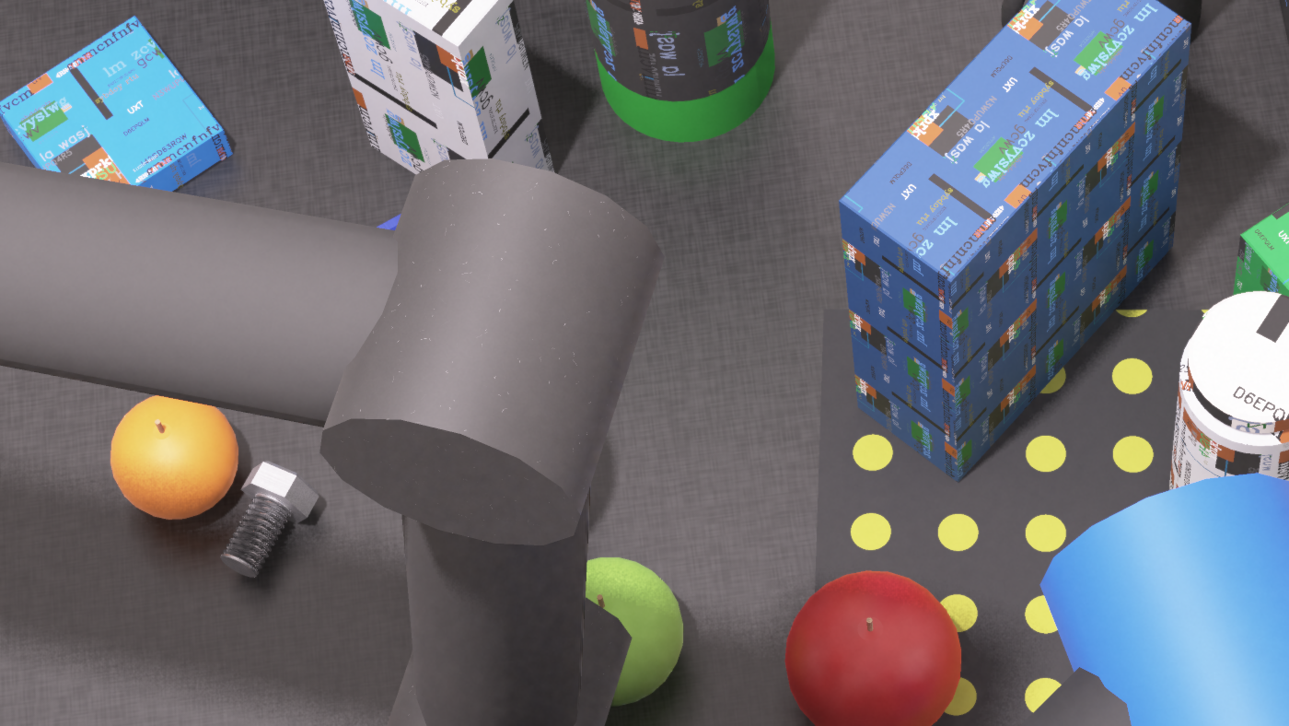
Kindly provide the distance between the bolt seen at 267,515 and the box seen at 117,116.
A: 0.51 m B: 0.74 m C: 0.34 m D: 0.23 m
D: 0.23 m
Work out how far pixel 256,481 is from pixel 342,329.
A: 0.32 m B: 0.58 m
B: 0.58 m
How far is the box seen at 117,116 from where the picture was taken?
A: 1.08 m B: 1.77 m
B: 1.77 m
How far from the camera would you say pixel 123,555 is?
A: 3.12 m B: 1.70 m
B: 1.70 m
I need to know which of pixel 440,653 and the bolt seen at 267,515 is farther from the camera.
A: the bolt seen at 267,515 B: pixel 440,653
A: the bolt seen at 267,515
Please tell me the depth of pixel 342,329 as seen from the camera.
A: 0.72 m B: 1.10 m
B: 1.10 m
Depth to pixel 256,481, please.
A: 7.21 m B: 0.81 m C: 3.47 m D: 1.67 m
D: 1.67 m
